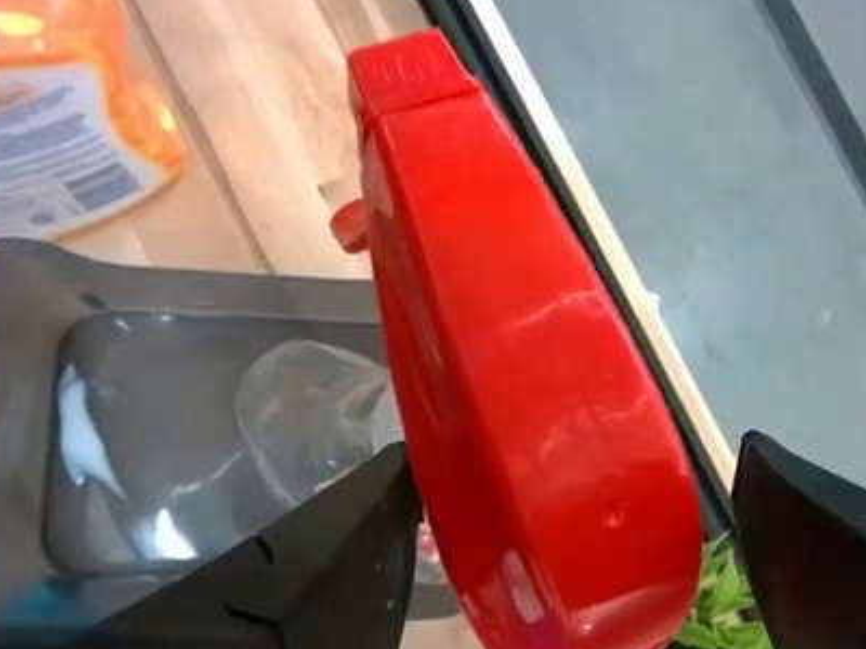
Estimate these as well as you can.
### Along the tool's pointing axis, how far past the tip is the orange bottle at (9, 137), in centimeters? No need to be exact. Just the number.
16

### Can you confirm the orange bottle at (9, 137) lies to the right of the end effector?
no

